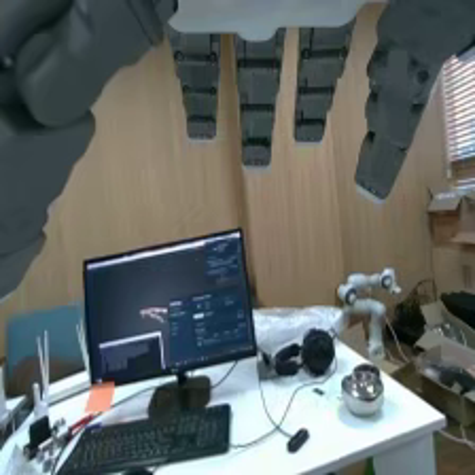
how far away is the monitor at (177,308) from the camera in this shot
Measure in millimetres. Roughly 966 millimetres from the viewpoint.
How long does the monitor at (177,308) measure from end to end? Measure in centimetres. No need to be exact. 54 centimetres, roughly.
